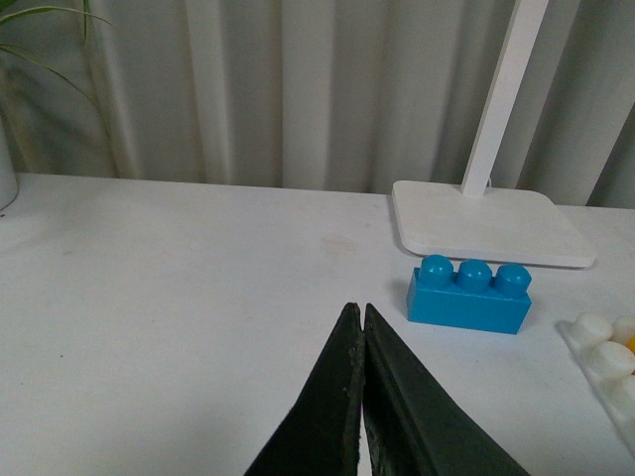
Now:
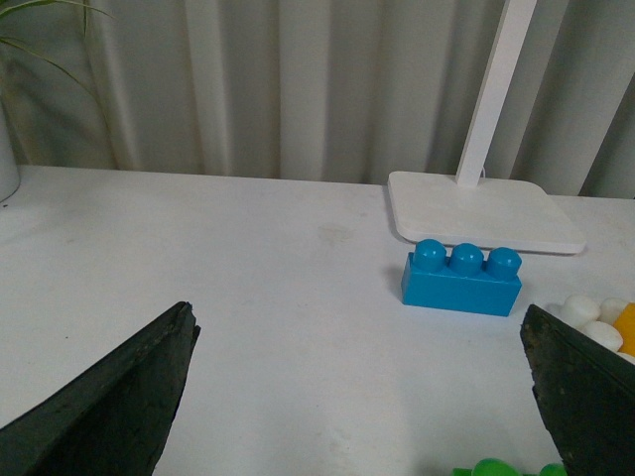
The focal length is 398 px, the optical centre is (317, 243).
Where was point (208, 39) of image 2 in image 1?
[210, 46]
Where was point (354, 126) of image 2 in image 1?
[358, 134]
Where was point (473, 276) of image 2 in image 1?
[481, 293]
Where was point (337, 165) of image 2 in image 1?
[340, 173]
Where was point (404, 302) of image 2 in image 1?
[409, 319]
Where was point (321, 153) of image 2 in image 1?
[324, 161]
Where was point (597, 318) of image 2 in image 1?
[610, 338]
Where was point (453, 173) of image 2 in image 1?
[459, 182]
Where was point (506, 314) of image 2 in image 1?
[515, 332]
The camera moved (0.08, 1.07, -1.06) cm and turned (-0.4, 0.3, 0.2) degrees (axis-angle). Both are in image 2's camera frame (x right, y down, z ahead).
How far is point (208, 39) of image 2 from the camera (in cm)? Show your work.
Same point in image 1: (210, 46)
Lens distortion: small
With the camera's turn undone = (210, 46) rotated by (0.4, -0.3, -0.2) degrees = (207, 43)
Disparity in y = 43 - 39 = 4 px, too small to triangulate
Depth by eye ≈ 52.2 cm
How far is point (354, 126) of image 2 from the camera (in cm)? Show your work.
Same point in image 1: (358, 134)
Lens distortion: small
With the camera's turn undone = (358, 134) rotated by (0.4, -0.3, -0.2) degrees = (356, 131)
Disparity in y = 131 - 126 = 5 px, too small to triangulate
Depth by eye ≈ 60.8 cm
